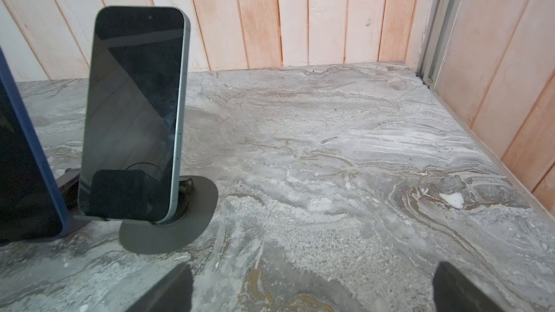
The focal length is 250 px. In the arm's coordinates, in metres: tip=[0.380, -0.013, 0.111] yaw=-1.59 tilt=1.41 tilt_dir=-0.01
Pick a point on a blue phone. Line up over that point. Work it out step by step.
Blue phone: at (18, 202)
Where the gripper would land: below the image
Error right in the image ≈ -0.223 m
Error up in the image ≈ 0.080 m
Image right, in the arm's axes = (cos(yaw), sin(yaw)) = (cos(-1.59), sin(-1.59)) = (-0.019, -1.000)
Image up, in the arm's axes = (-sin(yaw), cos(yaw)) = (1.000, -0.019)
Move = error right · image right + error up · image up = -0.223 · (-0.019, -1.000) + 0.080 · (1.000, -0.019) = (0.084, 0.221) m
Target = tip + move = (0.380, -0.013) + (0.084, 0.221) = (0.464, 0.208) m
Distance to move = √(0.084² + 0.221²) = 0.236 m
Lined up before moving (within 0.02 m)? 0.236 ≥ 0.02, so no
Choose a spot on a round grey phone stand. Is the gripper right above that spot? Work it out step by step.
Round grey phone stand: at (144, 238)
Where the gripper would land: below the image
Error right in the image ≈ -0.147 m
Error up in the image ≈ 0.081 m
Image right, in the arm's axes = (cos(yaw), sin(yaw)) = (cos(-1.59), sin(-1.59)) = (-0.019, -1.000)
Image up, in the arm's axes = (-sin(yaw), cos(yaw)) = (1.000, -0.019)
Move = error right · image right + error up · image up = -0.147 · (-0.019, -1.000) + 0.081 · (1.000, -0.019) = (0.084, 0.145) m
Target = tip + move = (0.380, -0.013) + (0.084, 0.145) = (0.464, 0.132) m
Distance to move = √(0.084² + 0.145²) = 0.168 m
Lined up (within 0.02 m)? 0.168 ≥ 0.02, so no
